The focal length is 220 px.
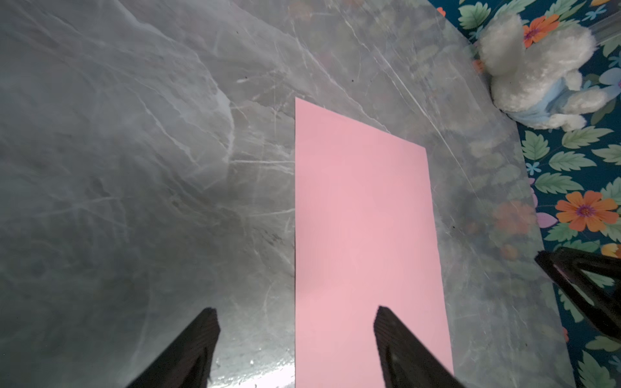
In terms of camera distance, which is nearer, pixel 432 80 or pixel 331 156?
pixel 331 156

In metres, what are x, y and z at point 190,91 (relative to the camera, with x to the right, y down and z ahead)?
(-0.078, -0.069, 0.154)

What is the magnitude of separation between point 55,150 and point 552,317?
2.638 ft

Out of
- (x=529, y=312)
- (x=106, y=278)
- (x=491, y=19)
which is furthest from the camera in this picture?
(x=491, y=19)

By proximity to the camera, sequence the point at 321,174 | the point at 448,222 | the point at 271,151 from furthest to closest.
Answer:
the point at 448,222 > the point at 321,174 > the point at 271,151

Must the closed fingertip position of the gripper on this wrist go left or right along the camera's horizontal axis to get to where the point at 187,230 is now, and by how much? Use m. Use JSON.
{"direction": "left", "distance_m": 0.072}

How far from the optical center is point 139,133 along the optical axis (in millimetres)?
133

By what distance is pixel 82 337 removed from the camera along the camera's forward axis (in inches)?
4.16

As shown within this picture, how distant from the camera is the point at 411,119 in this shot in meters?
0.302

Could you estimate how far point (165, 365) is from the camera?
0.065 m

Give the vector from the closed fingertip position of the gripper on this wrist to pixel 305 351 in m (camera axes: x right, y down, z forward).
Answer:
(0.004, 0.059, 0.067)

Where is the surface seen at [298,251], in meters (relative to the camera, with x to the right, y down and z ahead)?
(-0.002, 0.043, 0.174)

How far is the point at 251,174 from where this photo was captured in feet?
0.545

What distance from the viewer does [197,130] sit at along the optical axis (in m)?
0.151

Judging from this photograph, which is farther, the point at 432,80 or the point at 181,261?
the point at 432,80

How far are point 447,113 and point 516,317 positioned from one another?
346mm

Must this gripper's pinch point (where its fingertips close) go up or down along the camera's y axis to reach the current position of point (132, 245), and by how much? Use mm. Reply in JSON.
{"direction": "up", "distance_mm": 24}

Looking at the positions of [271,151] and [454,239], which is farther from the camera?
[454,239]

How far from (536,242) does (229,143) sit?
2.289ft

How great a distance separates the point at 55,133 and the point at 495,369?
0.516 meters

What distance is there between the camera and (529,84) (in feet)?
1.340

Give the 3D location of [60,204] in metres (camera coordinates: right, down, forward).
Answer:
(-0.122, 0.004, 0.110)

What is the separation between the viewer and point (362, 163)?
0.762 feet

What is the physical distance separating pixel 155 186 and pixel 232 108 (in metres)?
0.076

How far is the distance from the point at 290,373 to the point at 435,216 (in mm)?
250

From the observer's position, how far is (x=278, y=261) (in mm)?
164

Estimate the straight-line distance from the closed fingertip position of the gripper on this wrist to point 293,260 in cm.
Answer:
7.6
